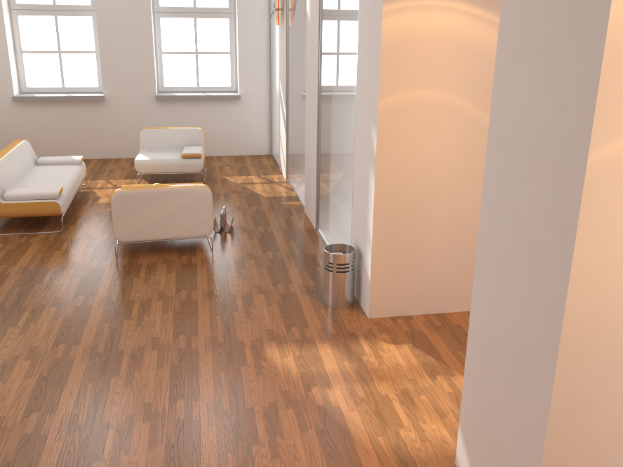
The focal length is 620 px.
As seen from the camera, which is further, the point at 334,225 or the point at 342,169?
the point at 334,225

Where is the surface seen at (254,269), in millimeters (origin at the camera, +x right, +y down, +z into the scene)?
(-514, 324, 5596)

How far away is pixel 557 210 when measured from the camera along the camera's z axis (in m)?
2.14

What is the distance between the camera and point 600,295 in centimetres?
214

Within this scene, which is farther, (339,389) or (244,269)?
(244,269)

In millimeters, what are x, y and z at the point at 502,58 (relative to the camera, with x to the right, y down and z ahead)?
(762, -698, 2468)

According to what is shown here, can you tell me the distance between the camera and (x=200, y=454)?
3.21 m

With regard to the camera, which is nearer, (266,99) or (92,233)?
(92,233)

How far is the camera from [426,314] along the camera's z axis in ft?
15.7

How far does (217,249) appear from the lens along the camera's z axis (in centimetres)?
608

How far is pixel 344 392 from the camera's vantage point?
3758 mm

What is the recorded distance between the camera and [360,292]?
4.91 m

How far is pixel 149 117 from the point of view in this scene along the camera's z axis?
32.6ft

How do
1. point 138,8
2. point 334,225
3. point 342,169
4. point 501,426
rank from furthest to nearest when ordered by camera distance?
point 138,8 → point 334,225 → point 342,169 → point 501,426

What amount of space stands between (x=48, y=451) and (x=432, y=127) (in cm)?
307

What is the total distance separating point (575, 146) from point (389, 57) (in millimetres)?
2285

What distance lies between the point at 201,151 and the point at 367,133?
4474 millimetres

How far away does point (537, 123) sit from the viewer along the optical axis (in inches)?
88.3

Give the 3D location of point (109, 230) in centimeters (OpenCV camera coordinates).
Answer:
(-213, -3, 659)

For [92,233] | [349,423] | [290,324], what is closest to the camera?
[349,423]

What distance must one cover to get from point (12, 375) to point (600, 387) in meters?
3.35

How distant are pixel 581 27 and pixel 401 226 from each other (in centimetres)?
263

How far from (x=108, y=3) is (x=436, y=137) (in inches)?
272
